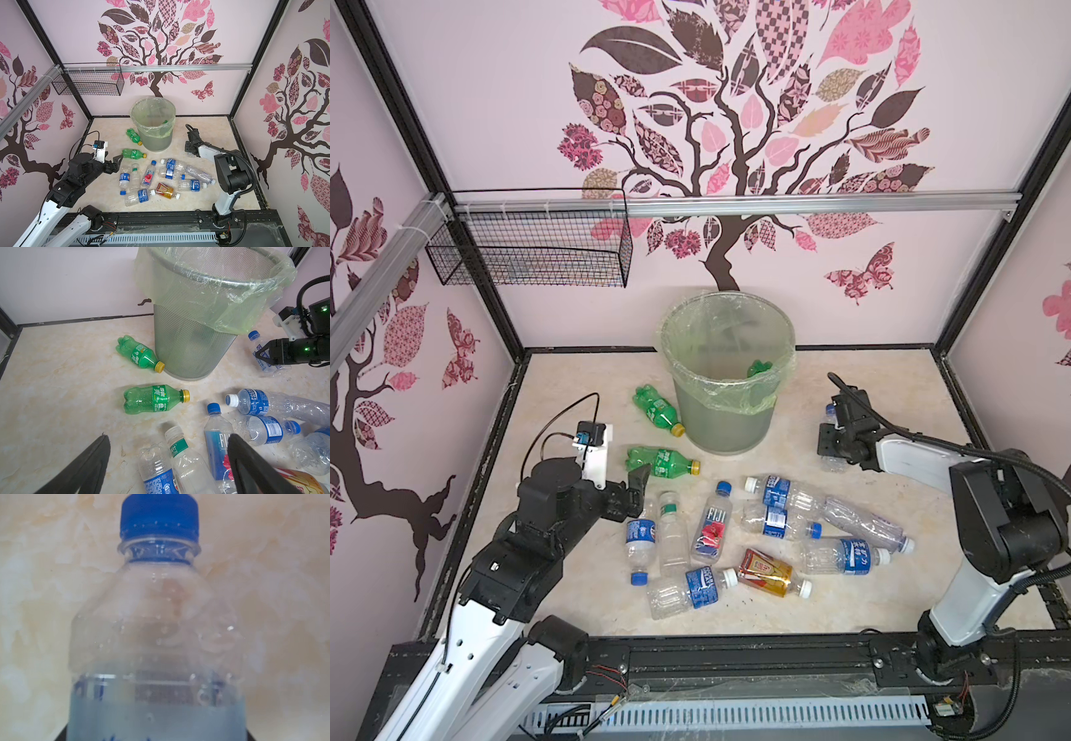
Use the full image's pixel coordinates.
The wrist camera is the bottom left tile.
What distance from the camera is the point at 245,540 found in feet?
0.477

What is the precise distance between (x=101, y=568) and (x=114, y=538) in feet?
0.070

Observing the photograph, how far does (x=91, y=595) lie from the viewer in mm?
146

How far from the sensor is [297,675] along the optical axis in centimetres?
14.0

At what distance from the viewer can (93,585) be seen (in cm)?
14.6

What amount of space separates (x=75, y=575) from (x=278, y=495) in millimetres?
147

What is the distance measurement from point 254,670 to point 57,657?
0.401 ft

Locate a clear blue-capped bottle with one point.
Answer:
(156, 660)

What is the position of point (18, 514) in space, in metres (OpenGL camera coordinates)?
(-0.108, 0.072, -0.150)

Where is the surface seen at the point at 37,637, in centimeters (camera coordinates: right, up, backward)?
(-8.4, -1.2, -14.5)

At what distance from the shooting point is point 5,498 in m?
0.151

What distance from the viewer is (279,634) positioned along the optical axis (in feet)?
0.465

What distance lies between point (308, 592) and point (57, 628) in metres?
0.161

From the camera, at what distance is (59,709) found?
0.466 ft

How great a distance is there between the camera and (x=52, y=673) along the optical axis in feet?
0.470
